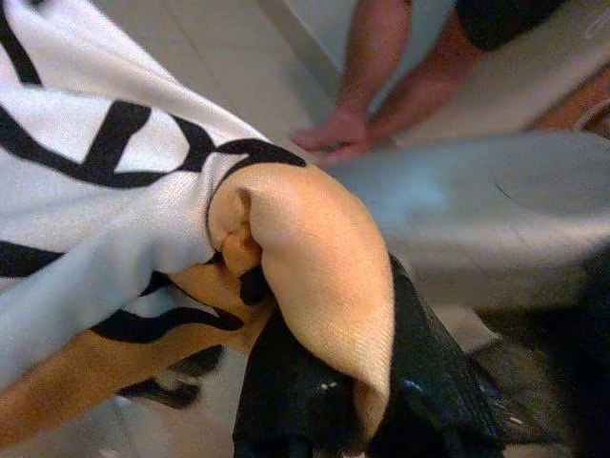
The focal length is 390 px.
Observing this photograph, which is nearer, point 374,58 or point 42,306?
point 42,306

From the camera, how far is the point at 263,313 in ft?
0.26

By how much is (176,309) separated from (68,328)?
0.067ft

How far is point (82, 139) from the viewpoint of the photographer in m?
0.08

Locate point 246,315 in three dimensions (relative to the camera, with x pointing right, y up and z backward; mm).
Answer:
(-13, -18, -81)

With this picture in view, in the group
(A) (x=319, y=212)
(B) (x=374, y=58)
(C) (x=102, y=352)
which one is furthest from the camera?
(B) (x=374, y=58)

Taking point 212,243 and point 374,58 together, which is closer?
point 212,243

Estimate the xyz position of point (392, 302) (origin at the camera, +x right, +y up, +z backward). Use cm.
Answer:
(1.3, -1.1, -6.0)

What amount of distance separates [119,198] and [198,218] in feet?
0.06

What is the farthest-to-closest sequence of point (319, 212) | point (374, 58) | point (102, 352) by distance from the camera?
point (374, 58) → point (102, 352) → point (319, 212)

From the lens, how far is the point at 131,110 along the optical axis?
0.08 meters

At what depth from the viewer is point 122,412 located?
57.6 cm

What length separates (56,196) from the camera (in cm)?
7.6

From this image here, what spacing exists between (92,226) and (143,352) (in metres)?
0.03

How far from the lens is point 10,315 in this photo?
0.233ft

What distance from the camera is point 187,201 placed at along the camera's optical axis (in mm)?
69

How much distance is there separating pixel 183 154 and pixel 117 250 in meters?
0.02

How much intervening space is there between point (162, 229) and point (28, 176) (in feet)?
0.11

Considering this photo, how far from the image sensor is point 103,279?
0.07 metres

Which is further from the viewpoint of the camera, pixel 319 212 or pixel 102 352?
pixel 102 352

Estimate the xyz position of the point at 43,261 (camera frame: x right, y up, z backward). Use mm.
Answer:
(-52, -6, -76)

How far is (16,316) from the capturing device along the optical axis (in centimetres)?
7.1
